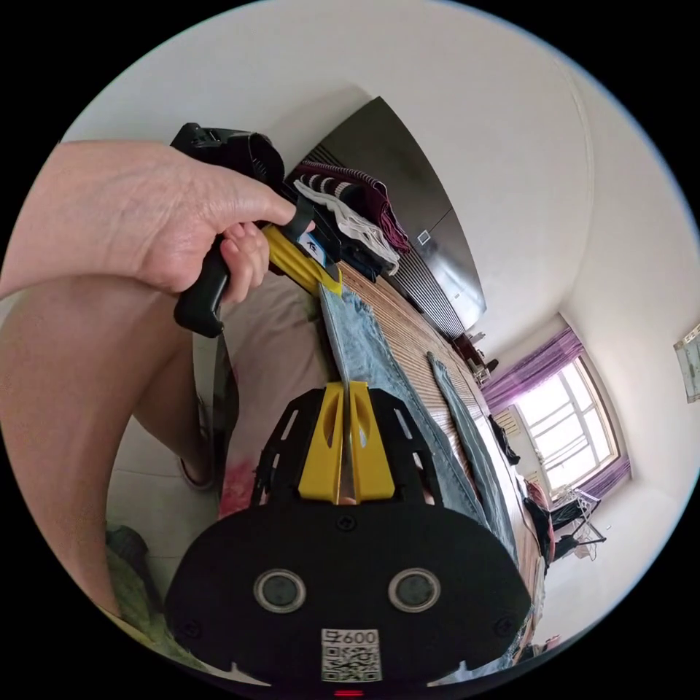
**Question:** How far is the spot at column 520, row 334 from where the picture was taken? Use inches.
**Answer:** Around 157.0 in

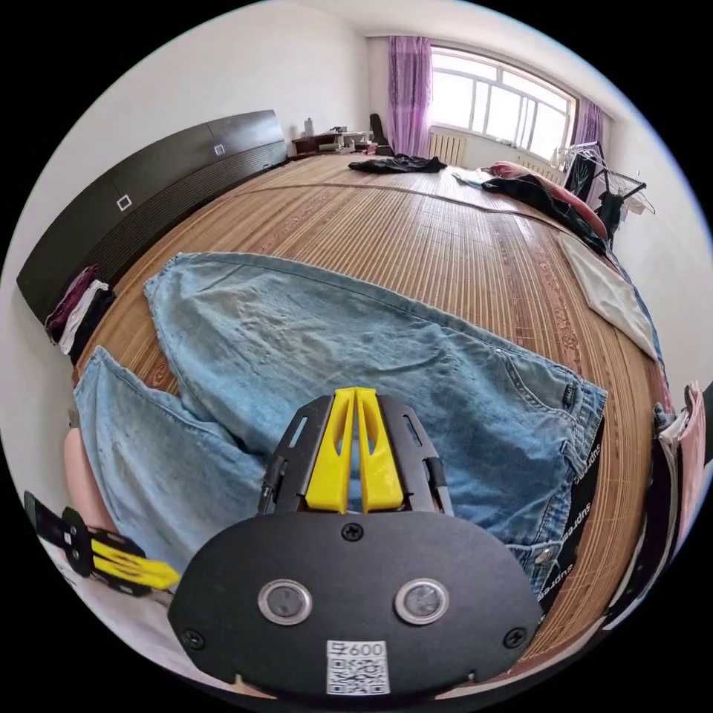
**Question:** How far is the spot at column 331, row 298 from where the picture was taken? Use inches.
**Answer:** Around 15.9 in

